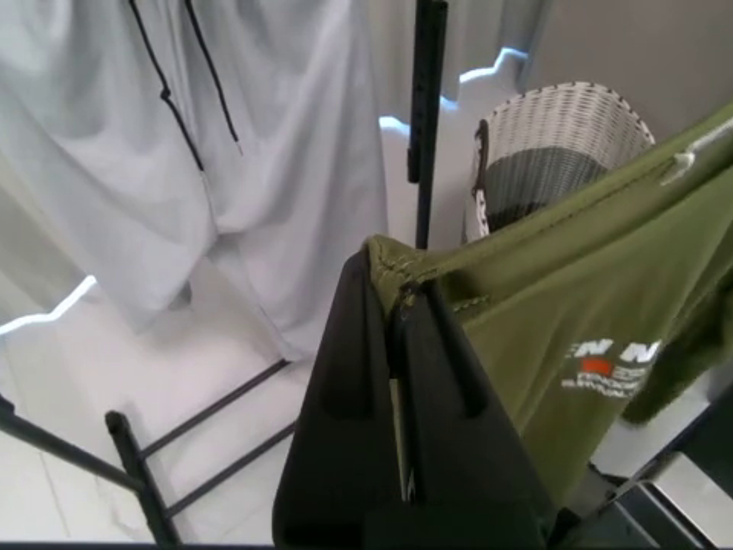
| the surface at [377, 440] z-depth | 8cm |
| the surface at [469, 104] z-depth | 173cm |
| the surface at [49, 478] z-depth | 102cm |
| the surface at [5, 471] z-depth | 103cm |
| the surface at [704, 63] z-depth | 128cm |
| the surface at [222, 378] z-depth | 115cm |
